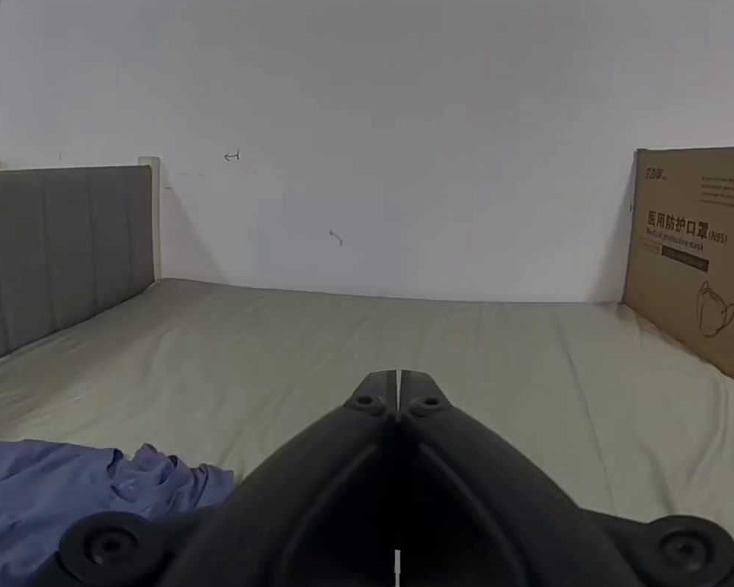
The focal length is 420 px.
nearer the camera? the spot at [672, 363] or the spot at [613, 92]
The spot at [672, 363]
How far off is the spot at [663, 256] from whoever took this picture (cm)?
97.5 cm
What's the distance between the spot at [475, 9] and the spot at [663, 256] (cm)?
90.2 cm
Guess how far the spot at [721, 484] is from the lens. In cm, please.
40.7 cm
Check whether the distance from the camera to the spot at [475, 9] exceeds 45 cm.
Yes
